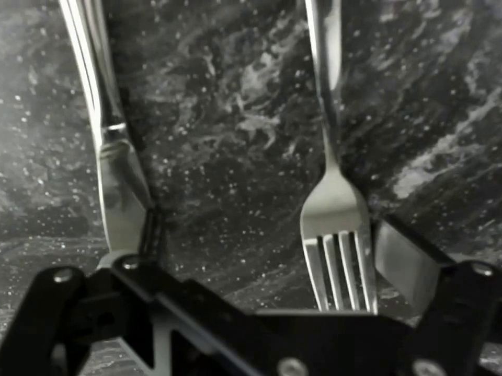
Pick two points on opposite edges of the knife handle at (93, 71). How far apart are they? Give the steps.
Real span ≈ 1.1 cm
Endpoints: (80, 75), (113, 67)
Apparent span = √((113 − 80)² + (75 − 67)²) = 34 px
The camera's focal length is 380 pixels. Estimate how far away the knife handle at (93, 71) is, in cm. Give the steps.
Distance from the camera = focal length × real span / apparent span = 380 × 1.1 / 34 = 12.3 cm
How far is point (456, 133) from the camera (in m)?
0.134
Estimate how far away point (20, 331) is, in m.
0.087
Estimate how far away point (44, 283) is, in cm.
10.4
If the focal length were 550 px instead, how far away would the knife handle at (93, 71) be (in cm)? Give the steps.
Distance from the camera = focal length × real span / apparent span = 550 × 1.1 / 34 = 17.8 cm
